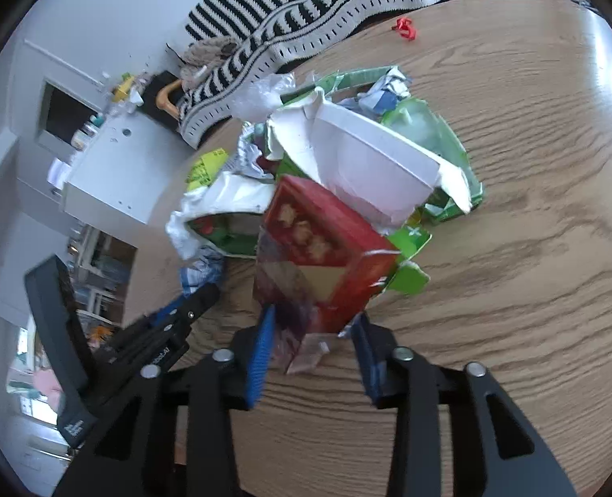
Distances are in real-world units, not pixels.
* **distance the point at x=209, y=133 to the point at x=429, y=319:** 1232 mm.
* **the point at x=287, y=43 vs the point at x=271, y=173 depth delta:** 531 mm.
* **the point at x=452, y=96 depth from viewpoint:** 145 mm.
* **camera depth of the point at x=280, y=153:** 144 mm.
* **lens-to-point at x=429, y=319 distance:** 112 mm.
